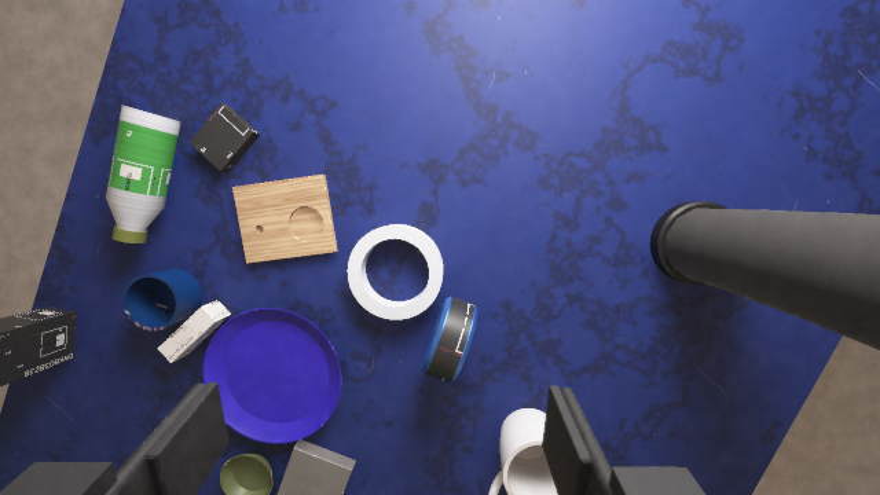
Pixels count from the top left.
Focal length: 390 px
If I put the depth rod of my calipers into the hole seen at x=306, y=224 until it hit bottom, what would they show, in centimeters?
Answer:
0.5 cm
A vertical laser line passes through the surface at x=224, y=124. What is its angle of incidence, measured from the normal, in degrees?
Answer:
0°
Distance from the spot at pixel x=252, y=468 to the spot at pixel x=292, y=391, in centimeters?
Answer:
11.4 cm
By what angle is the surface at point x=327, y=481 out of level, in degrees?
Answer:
0°
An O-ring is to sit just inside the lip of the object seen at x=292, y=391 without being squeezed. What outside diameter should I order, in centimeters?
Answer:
16.3 cm
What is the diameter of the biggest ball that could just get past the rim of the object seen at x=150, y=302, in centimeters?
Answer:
5.7 cm
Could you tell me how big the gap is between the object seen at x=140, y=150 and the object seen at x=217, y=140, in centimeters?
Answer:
1.3 cm
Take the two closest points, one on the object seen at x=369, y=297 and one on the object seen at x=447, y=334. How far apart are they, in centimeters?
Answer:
1.0 cm
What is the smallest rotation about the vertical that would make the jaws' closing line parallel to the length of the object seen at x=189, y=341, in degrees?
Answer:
43°
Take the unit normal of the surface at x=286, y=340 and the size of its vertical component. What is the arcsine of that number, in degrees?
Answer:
90°
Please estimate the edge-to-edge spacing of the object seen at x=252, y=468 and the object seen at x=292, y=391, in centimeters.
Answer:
1.9 cm
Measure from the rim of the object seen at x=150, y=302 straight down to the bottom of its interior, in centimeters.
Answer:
3.8 cm
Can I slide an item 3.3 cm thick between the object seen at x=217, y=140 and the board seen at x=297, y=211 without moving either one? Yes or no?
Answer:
no
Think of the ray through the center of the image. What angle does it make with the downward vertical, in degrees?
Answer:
7°
